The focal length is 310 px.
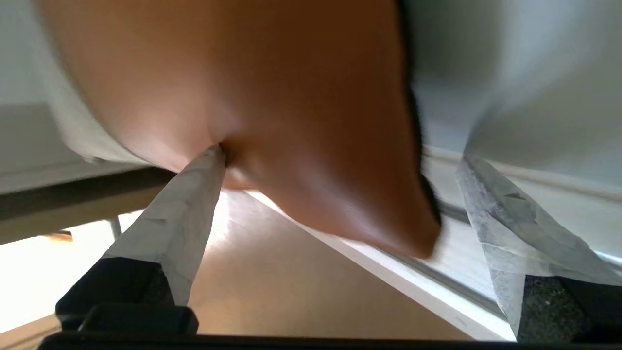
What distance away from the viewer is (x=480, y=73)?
11.2 centimetres

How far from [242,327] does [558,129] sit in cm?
73.0

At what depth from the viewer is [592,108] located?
9.2 cm

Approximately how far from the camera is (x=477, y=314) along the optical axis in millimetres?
150

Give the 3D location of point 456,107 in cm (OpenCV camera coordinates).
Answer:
(5.8, -2.8, 12.5)

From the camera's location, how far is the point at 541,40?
9.4 centimetres

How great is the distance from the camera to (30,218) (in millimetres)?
507

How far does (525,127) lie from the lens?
0.356ft

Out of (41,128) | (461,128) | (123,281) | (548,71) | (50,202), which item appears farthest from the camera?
(50,202)

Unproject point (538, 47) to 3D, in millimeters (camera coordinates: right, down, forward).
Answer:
(70, -40, 95)

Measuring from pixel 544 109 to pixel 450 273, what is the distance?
0.295 ft

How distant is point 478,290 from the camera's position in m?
0.147

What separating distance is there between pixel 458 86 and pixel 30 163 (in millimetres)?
504

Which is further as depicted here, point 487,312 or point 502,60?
point 487,312

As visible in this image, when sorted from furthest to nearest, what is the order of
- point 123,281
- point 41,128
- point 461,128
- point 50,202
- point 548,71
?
point 50,202 > point 41,128 > point 461,128 > point 548,71 > point 123,281

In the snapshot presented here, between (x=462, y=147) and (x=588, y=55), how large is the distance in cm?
5.1

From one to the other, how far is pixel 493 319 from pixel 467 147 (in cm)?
8.2

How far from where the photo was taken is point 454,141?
131 mm

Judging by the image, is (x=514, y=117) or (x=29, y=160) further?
(x=29, y=160)

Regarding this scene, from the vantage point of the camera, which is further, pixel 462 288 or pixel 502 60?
pixel 462 288

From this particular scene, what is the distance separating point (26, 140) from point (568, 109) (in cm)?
52.8

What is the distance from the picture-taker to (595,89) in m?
0.090

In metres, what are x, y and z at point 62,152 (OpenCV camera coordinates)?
(-0.333, -0.032, 0.415)
